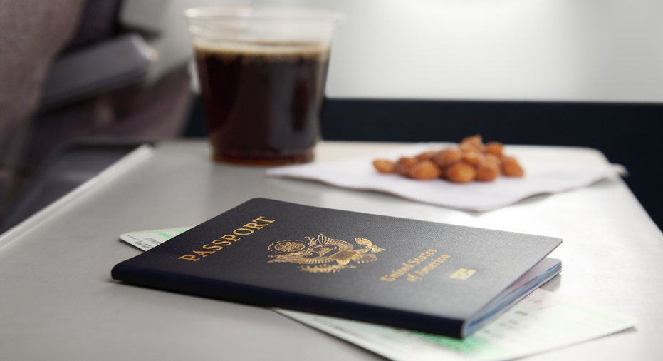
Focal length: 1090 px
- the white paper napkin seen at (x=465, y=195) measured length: 17.1 cm
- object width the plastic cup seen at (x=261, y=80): 7.8 cm
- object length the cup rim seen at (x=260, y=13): 8.5 cm
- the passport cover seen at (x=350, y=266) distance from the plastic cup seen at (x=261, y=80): 18.8 cm
